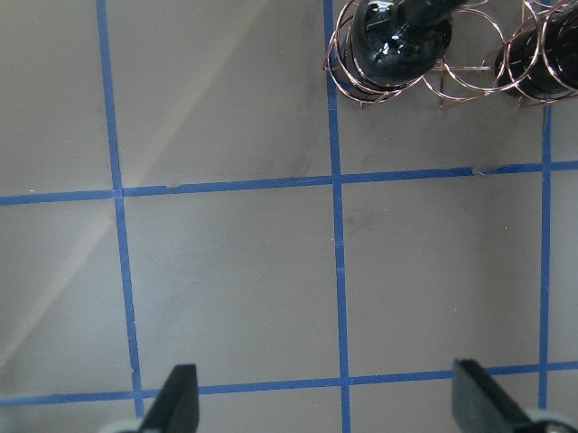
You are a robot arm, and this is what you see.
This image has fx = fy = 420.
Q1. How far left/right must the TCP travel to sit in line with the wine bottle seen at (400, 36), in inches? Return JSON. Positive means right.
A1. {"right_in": 2.4}

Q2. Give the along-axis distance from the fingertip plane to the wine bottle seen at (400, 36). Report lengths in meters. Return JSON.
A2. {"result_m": 0.135}

